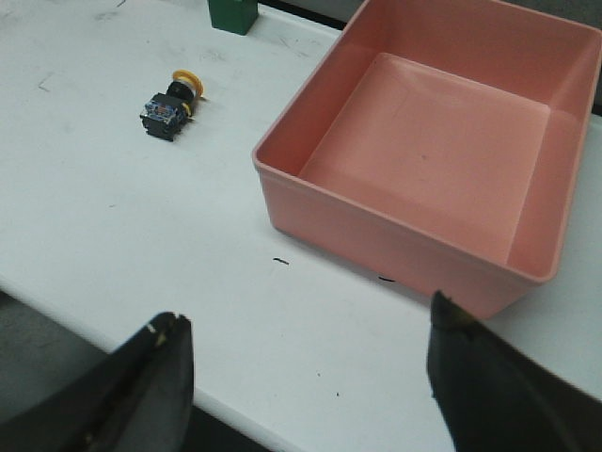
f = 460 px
For alignment with the pink bin at (420, 159), the direction of travel is right.
The pink bin at (420, 159) lies ahead of the gripper tips, along the gripper axis, by 39.1 cm.
